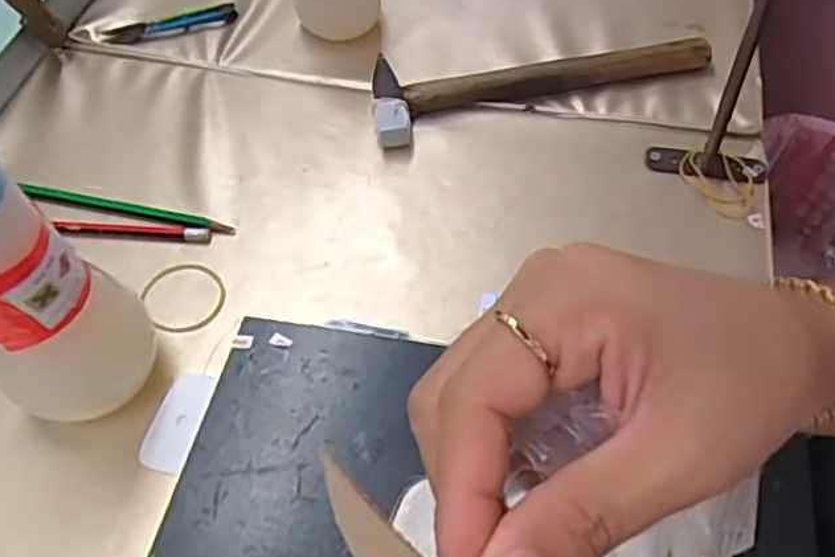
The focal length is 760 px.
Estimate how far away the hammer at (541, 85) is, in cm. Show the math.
Edges: (371, 81), (709, 64)
Real size across the line of sight ≈ 25.0 cm
Apparent size = √((709 - 371)² + (81 - 64)²) = 338 px
Depth = focal length · real size / apparent size = 760 · 25.0 / 338 = 56.2 cm
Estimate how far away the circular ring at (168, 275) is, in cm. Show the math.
Edges: (139, 298), (226, 298)
Real size across the line of sight ≈ 5.1 cm
Apparent size = 226 - 139 = 87 px
Depth = focal length · real size / apparent size = 760 · 5.1 / 87 = 44.6 cm
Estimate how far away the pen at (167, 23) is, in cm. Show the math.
Edges: (98, 40), (237, 12)
Real size across the line of sight ≈ 11.0 cm
Apparent size = √((237 - 98)² + (40 - 12)²) = 142 px
Depth = focal length · real size / apparent size = 760 · 11.0 / 142 = 58.9 cm
